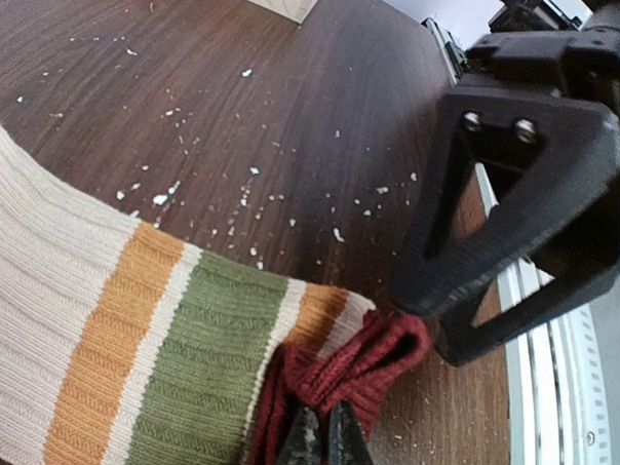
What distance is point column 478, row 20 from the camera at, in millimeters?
About 488 mm

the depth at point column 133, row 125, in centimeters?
About 13.3 cm

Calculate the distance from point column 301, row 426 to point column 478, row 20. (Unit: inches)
About 26.3 in

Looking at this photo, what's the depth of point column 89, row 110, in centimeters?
About 12.7 cm

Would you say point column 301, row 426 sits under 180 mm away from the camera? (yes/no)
Yes

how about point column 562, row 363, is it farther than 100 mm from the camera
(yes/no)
Yes

